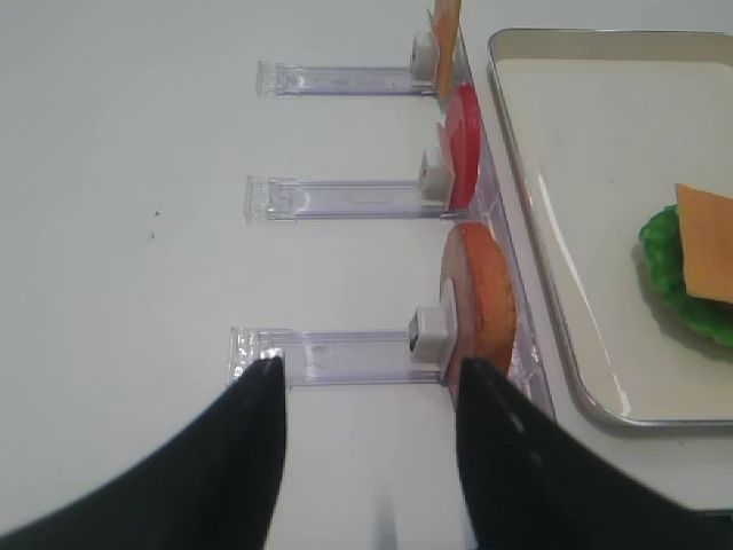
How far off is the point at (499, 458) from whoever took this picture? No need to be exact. About 9 centimetres.
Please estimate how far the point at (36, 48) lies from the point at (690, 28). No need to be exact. About 61 centimetres.
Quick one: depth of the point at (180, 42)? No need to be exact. About 52 centimetres.
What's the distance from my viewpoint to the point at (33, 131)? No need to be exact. About 44 centimetres.
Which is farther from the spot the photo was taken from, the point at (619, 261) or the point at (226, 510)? The point at (619, 261).
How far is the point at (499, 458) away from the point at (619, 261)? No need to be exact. About 34 centimetres.
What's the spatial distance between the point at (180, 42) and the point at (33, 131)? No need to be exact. About 15 centimetres.
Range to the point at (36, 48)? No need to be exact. About 50 centimetres.
